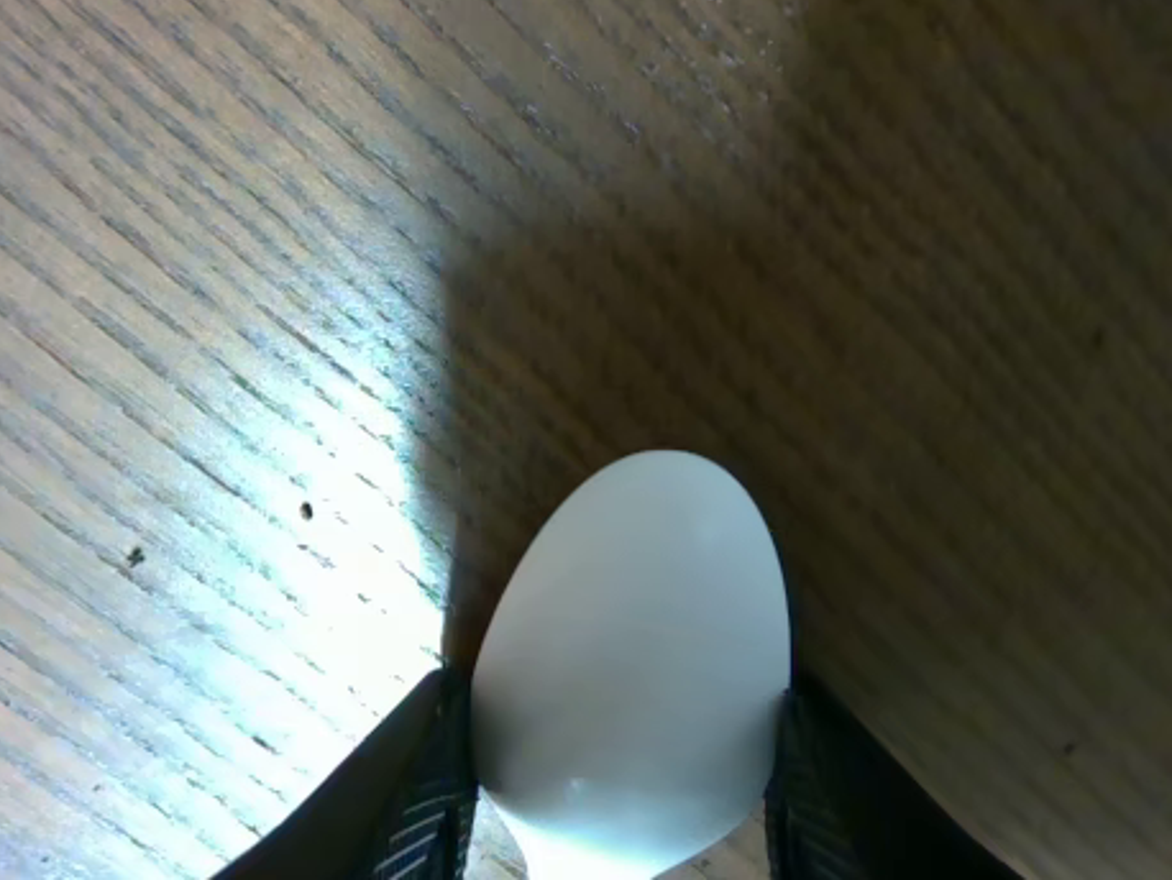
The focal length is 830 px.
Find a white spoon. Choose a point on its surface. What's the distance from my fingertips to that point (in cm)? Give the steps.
Where the fingertips would meet: at (602, 714), depth ~ 9.5 cm
White spoon: at (635, 658), depth ~ 8.4 cm
Ahead = object depth - fingertip depth = 8.4 - 9.5 = -1.1 cm
Right of the fingertips ~ 0.3 cm
Down from the fingertips ~ -1.0 cm
Distance = sqrt(ahead**2 + right**2 + down**2) = sqrt((-1.1)**2 + 0.3**2 + (-1.0)**2) = 1.5 cm
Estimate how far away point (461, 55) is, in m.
0.073
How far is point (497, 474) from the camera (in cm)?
8.6
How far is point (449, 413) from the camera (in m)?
0.084
